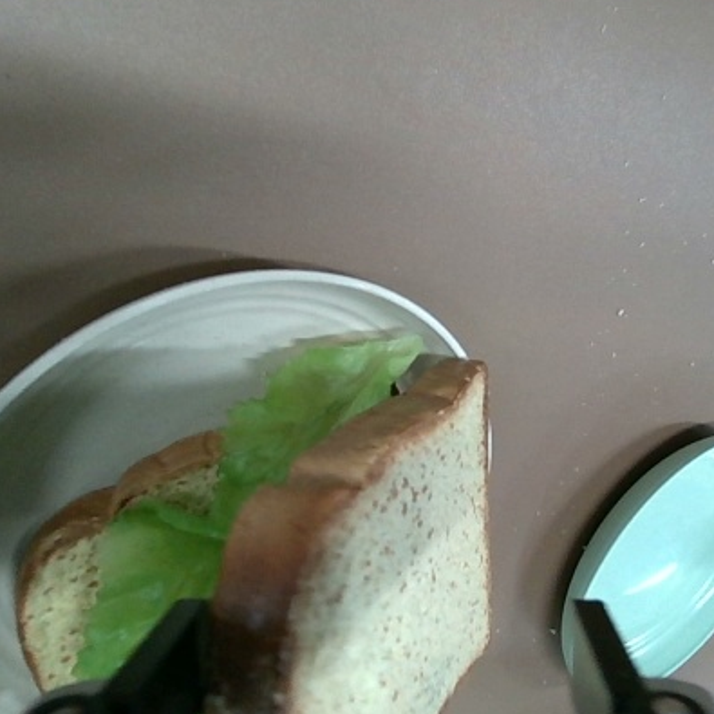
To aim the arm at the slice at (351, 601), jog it 0.7 cm to the left and 1.5 cm up.
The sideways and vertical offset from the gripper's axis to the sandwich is 1.1 cm to the left and 3.3 cm up.
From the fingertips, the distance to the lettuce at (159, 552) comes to 8.9 cm.
